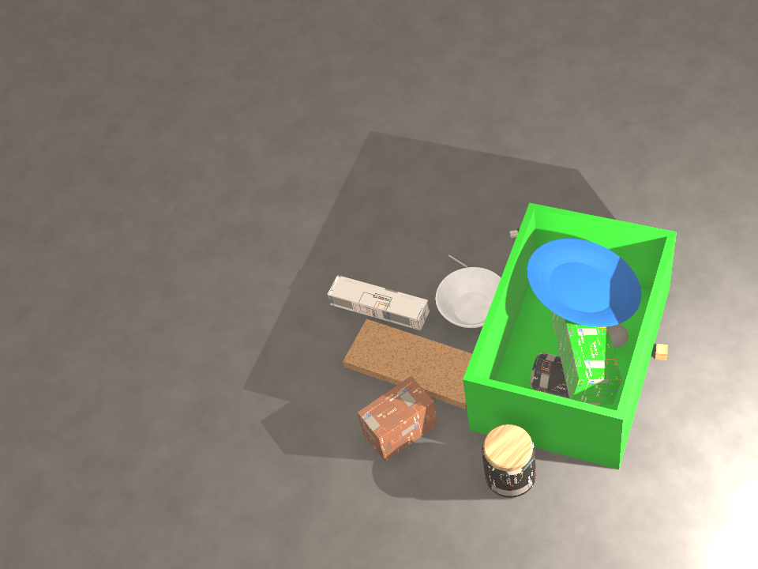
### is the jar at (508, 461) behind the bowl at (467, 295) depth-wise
No

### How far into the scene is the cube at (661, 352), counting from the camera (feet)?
6.6 ft

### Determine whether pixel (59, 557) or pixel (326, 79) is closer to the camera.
Pixel (59, 557)

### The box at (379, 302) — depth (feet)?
7.0 ft

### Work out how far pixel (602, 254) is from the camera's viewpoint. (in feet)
6.6 ft

